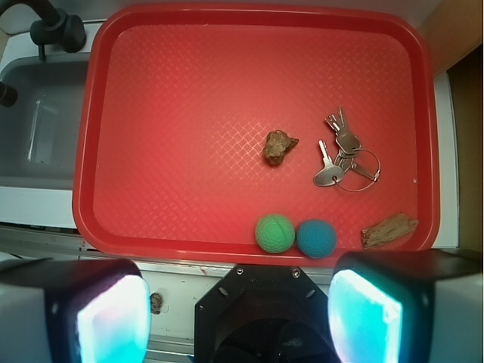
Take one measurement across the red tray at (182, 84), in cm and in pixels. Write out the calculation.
True size ≈ 42.3 cm
Opposite edges: (81, 125), (436, 143)
Size in pixels = √((436 − 81)² + (143 − 125)²) = 355 px
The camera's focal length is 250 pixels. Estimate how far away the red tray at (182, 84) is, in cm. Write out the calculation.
Depth = focal length × true size / size in pixels = 250 × 42.3 / 355 = 29.8 cm
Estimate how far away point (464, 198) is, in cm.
27.3
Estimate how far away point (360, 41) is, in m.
0.304
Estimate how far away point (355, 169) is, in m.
0.282
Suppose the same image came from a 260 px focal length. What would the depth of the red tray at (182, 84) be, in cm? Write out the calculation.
Depth = focal length × true size / size in pixels = 260 × 42.3 / 355 = 31.0 cm
